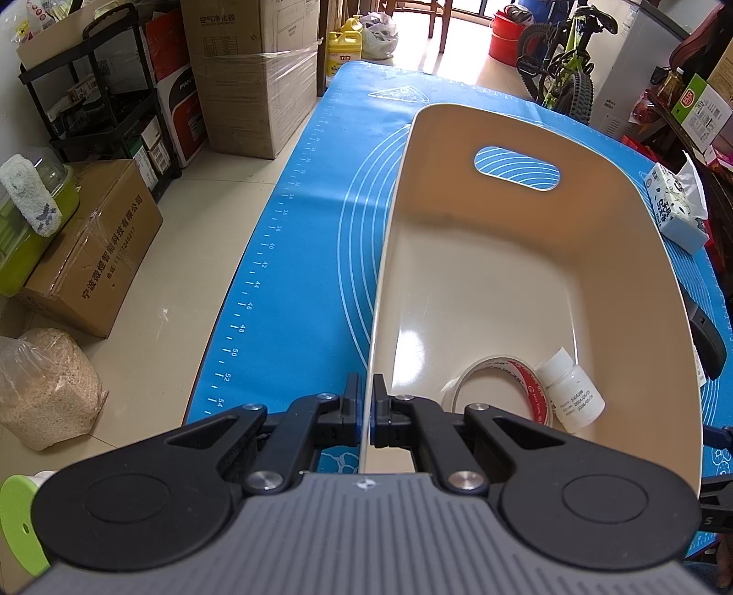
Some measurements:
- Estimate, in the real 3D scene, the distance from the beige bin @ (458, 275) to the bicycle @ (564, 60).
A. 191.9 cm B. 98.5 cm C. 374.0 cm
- B. 98.5 cm
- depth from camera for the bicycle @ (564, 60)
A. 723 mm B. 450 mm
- A. 723 mm
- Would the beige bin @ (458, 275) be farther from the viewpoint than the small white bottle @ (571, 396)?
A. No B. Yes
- B. Yes
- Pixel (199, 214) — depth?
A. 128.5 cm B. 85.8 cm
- B. 85.8 cm
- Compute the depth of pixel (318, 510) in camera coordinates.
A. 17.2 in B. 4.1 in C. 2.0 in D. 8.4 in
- C. 2.0 in
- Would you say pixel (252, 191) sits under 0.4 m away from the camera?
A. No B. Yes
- A. No
